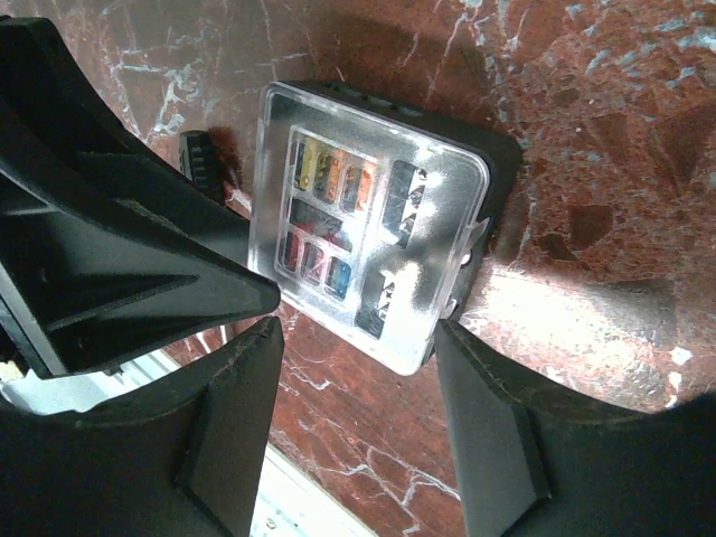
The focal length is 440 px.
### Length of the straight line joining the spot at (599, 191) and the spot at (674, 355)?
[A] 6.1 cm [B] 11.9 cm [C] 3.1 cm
A

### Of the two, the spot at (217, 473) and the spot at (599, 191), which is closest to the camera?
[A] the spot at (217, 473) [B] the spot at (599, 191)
A

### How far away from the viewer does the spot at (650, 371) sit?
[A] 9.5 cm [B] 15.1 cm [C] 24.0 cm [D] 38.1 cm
B

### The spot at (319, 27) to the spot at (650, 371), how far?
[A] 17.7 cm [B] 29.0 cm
A

